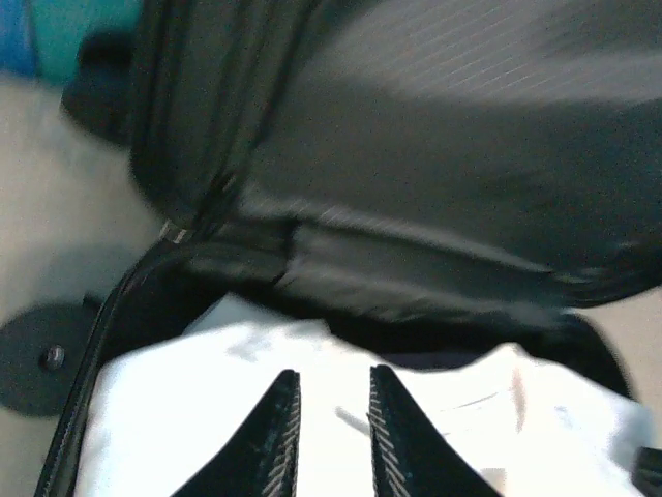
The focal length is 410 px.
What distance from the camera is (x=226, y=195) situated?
20.6 cm

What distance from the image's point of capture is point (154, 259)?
0.589 ft

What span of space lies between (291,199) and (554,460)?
22.0cm

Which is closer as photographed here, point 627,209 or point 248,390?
point 248,390

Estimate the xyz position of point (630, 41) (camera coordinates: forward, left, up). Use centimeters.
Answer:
(17.3, -12.9, 9.0)

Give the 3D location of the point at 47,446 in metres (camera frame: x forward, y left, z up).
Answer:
(0.221, 0.158, -0.109)

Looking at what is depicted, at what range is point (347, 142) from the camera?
7.67 inches

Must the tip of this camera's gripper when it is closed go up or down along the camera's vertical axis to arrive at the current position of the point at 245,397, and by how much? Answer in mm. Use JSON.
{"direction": "down", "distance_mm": 28}

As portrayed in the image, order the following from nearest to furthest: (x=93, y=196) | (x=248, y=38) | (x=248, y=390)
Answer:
(x=248, y=38) < (x=248, y=390) < (x=93, y=196)

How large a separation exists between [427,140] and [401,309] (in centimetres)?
11.1

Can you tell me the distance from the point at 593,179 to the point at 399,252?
120mm

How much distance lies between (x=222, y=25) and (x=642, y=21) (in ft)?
0.56

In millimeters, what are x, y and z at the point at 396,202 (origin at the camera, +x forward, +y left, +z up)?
(230, -36, 26)

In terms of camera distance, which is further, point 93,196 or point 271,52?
point 93,196

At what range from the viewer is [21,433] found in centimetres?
21.7

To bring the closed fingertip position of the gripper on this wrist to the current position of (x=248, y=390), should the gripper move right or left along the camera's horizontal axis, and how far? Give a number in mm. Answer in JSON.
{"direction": "left", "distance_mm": 36}

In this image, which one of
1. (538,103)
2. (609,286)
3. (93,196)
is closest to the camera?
(538,103)

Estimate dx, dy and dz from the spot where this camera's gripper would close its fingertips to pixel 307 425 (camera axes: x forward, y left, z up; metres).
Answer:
(0.080, 0.012, -0.044)

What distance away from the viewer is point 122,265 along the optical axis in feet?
0.87

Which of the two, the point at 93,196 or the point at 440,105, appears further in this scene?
the point at 93,196

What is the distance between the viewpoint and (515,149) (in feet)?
0.69

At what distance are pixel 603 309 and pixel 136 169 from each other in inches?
22.30

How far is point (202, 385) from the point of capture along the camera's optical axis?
0.527 ft

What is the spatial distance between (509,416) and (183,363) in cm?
19.2

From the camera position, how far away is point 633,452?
256 millimetres

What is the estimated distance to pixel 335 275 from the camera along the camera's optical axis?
22.4 cm

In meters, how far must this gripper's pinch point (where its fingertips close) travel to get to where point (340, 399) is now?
0.10
